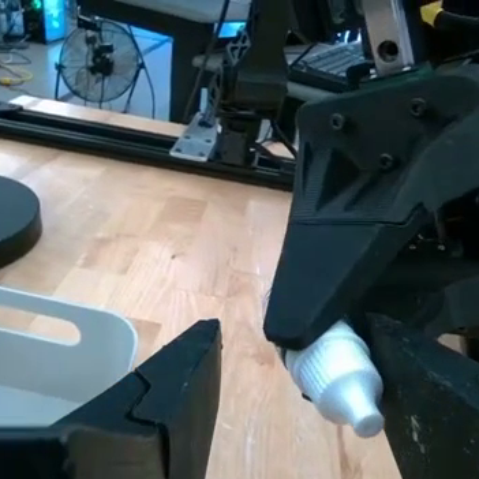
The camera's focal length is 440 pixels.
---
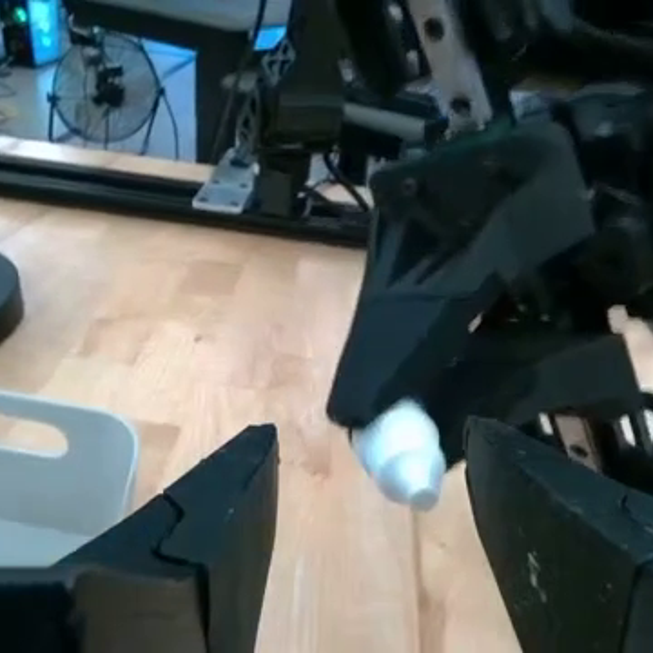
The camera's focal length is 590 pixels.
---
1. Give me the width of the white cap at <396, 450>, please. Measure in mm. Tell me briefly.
Roughly 18 mm.
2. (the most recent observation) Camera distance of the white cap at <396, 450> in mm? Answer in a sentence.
I'd say 124 mm.
